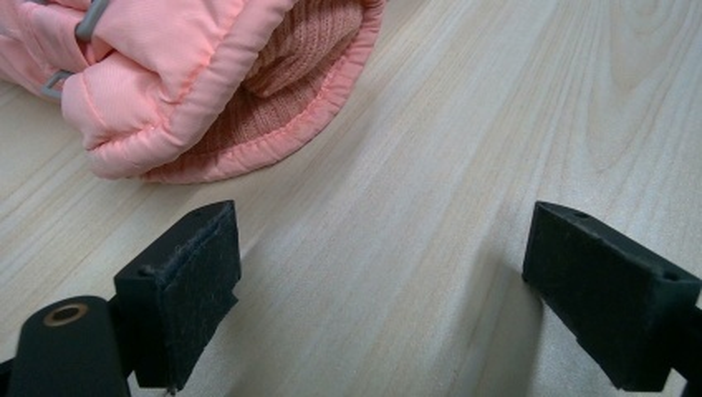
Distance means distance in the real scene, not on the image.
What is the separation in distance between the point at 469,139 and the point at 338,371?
85 mm

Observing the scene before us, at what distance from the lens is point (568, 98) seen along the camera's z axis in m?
0.134

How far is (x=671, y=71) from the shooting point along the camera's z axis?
5.54 inches

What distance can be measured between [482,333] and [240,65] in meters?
0.090

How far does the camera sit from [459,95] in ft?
0.441

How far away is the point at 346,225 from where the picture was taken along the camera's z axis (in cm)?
10.9

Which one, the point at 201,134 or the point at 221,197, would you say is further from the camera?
the point at 221,197

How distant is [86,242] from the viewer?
0.106 metres

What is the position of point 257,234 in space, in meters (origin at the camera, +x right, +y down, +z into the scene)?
(-0.028, 0.011, 0.108)

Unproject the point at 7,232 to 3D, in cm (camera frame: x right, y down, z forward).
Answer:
(-10.3, 1.0, 10.7)

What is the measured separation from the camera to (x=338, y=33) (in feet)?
0.351

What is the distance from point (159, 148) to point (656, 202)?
14.6 centimetres

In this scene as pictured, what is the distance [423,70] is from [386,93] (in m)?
0.019

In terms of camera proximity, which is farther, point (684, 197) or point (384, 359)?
point (684, 197)

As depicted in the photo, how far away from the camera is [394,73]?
0.140 metres

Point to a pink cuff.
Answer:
(240,91)

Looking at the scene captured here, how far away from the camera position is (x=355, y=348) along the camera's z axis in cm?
9.3
